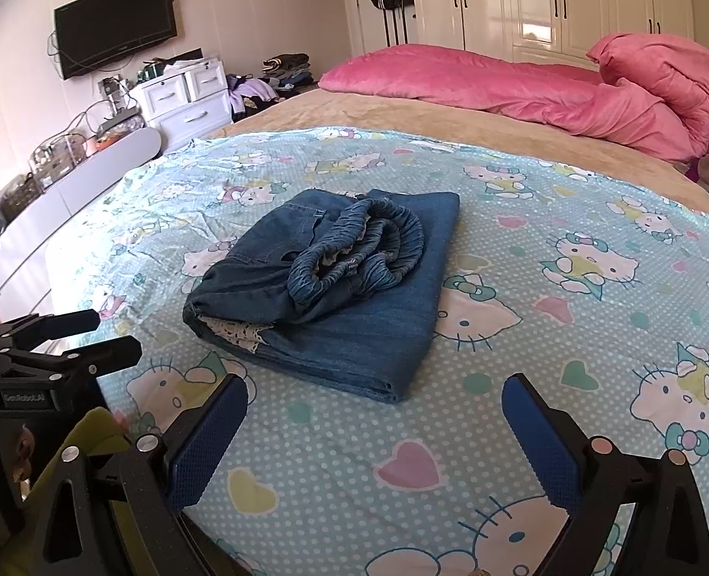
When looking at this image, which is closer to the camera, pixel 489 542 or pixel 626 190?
pixel 489 542

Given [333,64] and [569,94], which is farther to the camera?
[333,64]

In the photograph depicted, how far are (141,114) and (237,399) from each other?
5.982 feet

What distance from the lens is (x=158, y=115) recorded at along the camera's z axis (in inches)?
49.49

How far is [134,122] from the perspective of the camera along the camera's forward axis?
117.1 cm

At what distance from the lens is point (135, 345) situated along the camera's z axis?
0.154m

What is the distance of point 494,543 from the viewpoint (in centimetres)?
10.6

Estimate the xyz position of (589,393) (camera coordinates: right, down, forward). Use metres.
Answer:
(0.153, 0.069, 0.156)

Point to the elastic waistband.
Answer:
[368, 253]

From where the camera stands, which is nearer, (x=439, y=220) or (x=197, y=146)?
(x=439, y=220)

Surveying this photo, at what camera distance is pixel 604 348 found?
0.581 ft

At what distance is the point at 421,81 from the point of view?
0.860 metres

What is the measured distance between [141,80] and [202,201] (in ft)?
5.290

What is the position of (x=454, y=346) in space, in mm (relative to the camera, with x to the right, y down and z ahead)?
(67, 39, 202)

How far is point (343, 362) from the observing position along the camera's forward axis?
196mm

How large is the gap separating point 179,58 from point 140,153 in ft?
2.169

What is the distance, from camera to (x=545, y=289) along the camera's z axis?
233 millimetres

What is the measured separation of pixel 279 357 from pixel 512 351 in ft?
0.522
